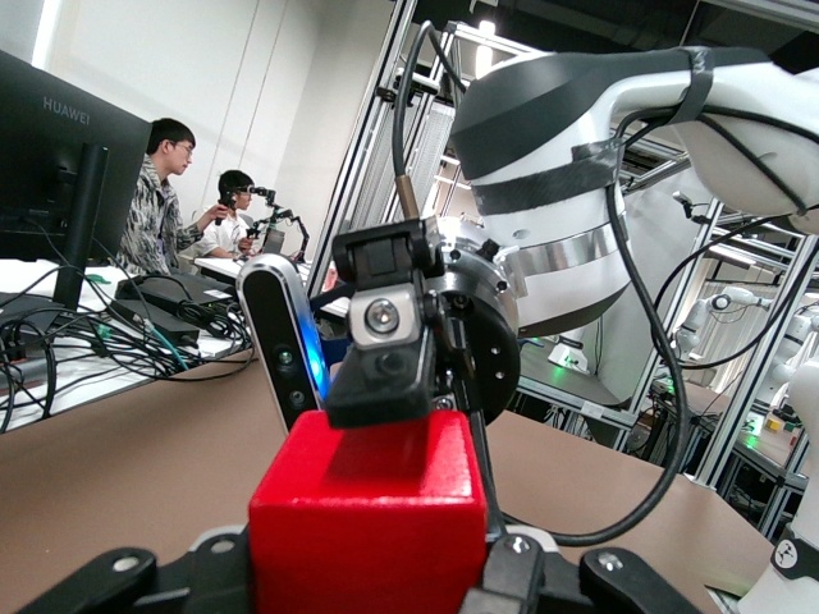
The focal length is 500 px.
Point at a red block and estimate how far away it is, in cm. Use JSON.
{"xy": [367, 517], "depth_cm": 10.1}
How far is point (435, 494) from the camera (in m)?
0.103
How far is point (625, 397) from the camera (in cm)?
231.3
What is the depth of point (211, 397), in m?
0.858
